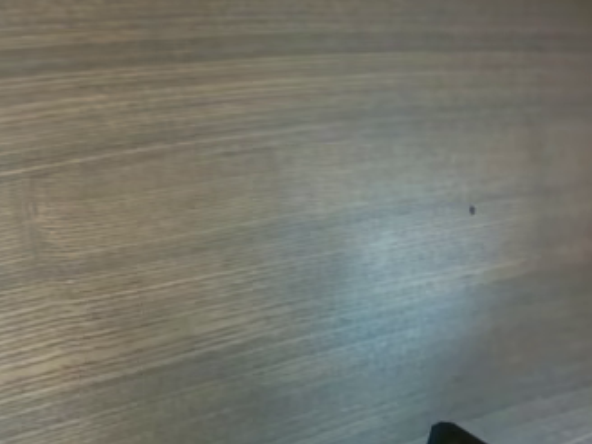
Say which is nearer to the lens: pixel <538, 233> or pixel <333, 309>.
Pixel <333, 309>.

Say which is nearer to the lens: pixel <495, 195> or pixel <152, 320>.
Pixel <152, 320>.

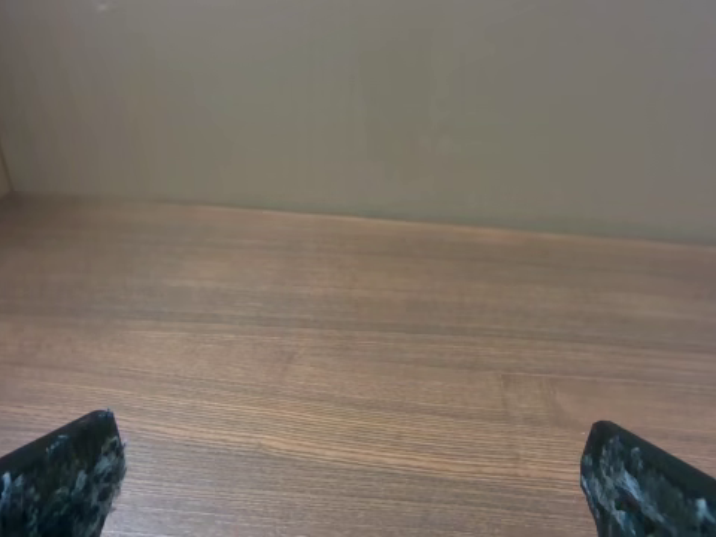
Say which is nearer to the lens: pixel <648, 209> or pixel <67, 264>.
Pixel <67, 264>.

Say which is nearer to the lens: pixel <266, 342> or pixel <66, 45>.
Pixel <266, 342>.

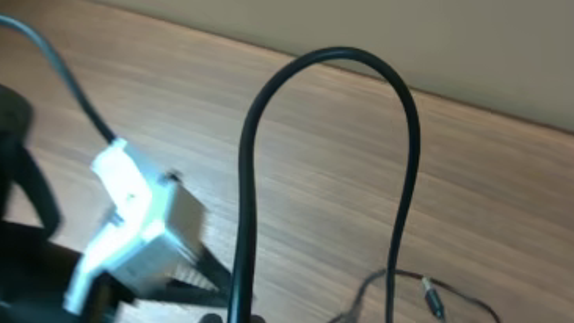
Say which is nearer to the lens: pixel <196, 217> or pixel <225, 223>.
Pixel <196, 217>.

Say which is nearer to the lens: pixel <461, 181> or pixel <107, 174>.
Pixel <107, 174>.

